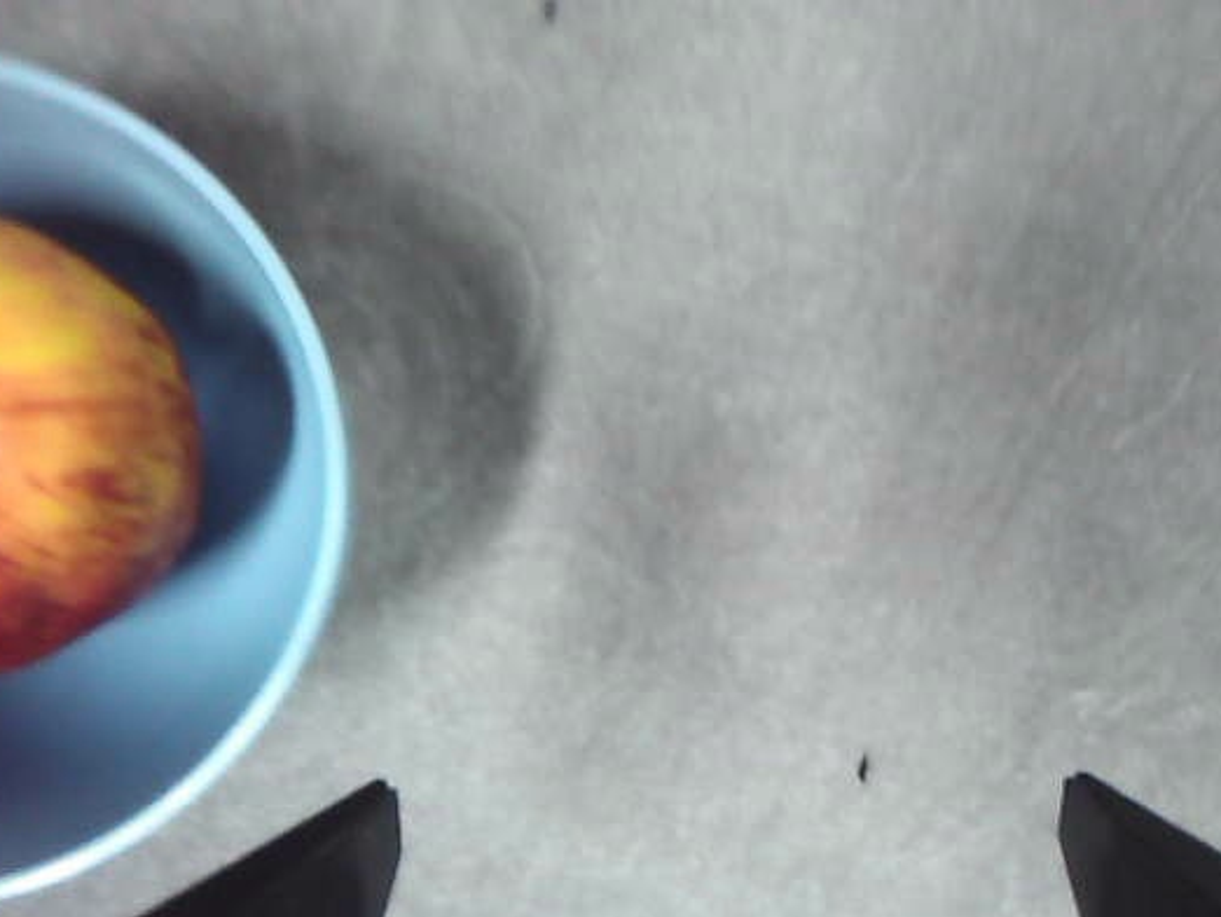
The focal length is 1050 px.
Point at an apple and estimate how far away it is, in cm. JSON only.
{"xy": [57, 433], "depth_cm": 14.1}
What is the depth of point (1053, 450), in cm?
22.1
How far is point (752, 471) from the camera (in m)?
0.214
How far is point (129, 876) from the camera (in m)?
0.201
